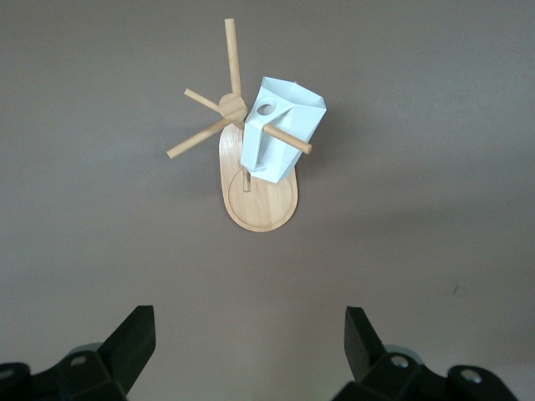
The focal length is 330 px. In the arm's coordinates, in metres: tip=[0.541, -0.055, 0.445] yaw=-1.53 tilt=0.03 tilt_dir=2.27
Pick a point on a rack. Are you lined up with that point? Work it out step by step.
Rack: pixel (260, 204)
Spot straight below the gripper: (269, 212)
Offset right in the picture ≈ -0.017 m
Offset up in the picture ≈ 0.016 m
Picture right, in the arm's axes = (cos(yaw), sin(yaw)) = (cos(-1.53), sin(-1.53)) = (0.041, -0.999)
Picture up, in the arm's axes = (-sin(yaw), cos(yaw)) = (0.999, 0.041)
Move = offset right * picture right + offset up * picture up = -0.017 * (0.041, -0.999) + 0.016 * (0.999, 0.041) = (0.015, 0.018) m
New position = tip + move = (0.541, -0.055) + (0.015, 0.018) = (0.556, -0.037) m
Length of the move = sqrt(0.015^2 + 0.018^2) = 0.023 m
Lined up (within 0.02 m)? 0.023 >= 0.02, so no
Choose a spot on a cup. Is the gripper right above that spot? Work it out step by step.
Cup: pixel (293, 111)
Spot straight below the gripper: (269, 212)
Offset right in the picture ≈ 0.034 m
Offset up in the picture ≈ 0.138 m
Picture right, in the arm's axes = (cos(yaw), sin(yaw)) = (cos(-1.53), sin(-1.53)) = (0.041, -0.999)
Picture up, in the arm's axes = (-sin(yaw), cos(yaw)) = (0.999, 0.041)
Move = offset right * picture right + offset up * picture up = 0.034 * (0.041, -0.999) + 0.138 * (0.999, 0.041) = (0.139, -0.028) m
New position = tip + move = (0.541, -0.055) + (0.139, -0.028) = (0.680, -0.083) m
Length of the move = sqrt(0.139^2 + (-0.028)^2) = 0.142 m
Lined up (within 0.02 m)? 0.142 >= 0.02, so no
